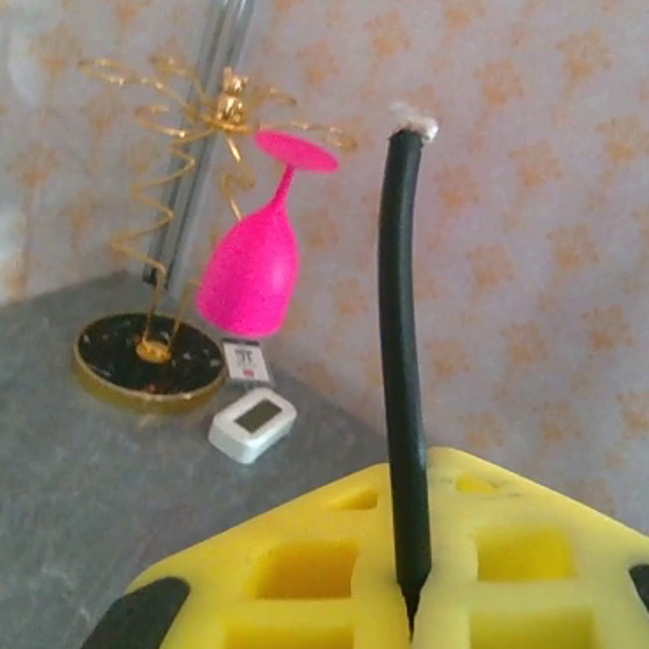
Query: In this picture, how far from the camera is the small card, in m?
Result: It's 0.792 m away.
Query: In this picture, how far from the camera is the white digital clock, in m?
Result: It's 0.682 m away.
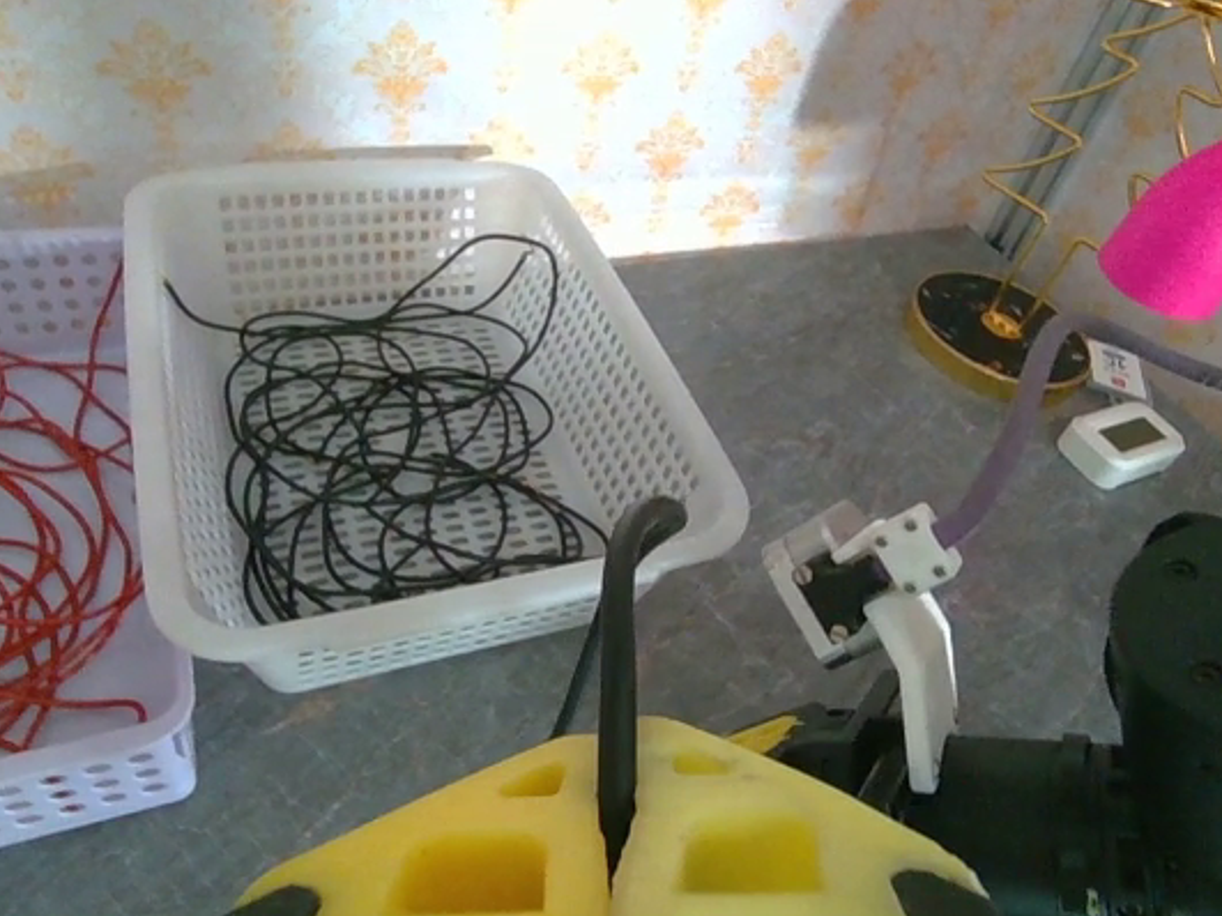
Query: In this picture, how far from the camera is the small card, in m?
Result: It's 0.752 m away.
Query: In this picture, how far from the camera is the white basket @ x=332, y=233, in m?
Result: It's 0.595 m away.
